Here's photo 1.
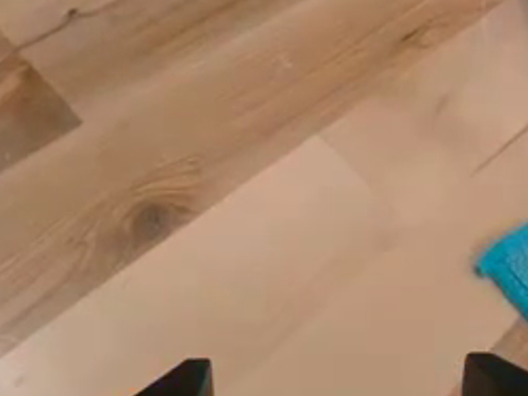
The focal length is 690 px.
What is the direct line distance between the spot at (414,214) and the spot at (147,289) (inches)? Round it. It comes to 4 inches.
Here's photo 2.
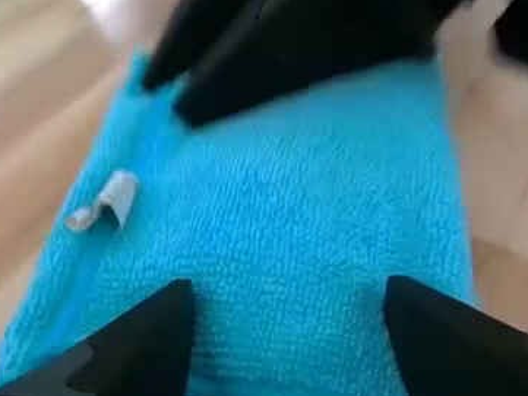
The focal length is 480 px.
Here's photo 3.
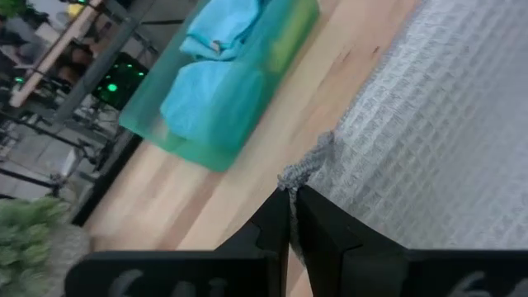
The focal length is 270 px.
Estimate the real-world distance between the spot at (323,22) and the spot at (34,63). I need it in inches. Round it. Roughly 118 inches.
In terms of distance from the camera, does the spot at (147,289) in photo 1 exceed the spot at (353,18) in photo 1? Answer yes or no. no
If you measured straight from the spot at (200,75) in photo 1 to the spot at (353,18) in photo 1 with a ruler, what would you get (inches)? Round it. Just about 3 inches.
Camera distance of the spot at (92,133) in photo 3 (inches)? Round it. Its depth is about 109 inches.
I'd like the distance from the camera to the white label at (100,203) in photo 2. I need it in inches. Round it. Somewhere near 5 inches.
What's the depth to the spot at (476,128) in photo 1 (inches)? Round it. The camera is 10 inches from the spot at (476,128) in photo 1.
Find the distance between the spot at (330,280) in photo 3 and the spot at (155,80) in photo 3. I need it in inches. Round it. Estimated: 15 inches.
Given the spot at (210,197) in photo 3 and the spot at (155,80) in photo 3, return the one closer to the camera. The closer one is the spot at (210,197) in photo 3.
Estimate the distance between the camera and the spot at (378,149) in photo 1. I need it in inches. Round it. 9 inches from the camera.
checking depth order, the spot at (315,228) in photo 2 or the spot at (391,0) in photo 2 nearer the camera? I'd say the spot at (315,228) in photo 2.
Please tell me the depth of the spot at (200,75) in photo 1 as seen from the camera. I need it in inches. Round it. Around 9 inches.
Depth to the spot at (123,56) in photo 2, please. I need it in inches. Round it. Close to 8 inches.
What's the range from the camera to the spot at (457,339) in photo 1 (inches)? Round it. About 8 inches.
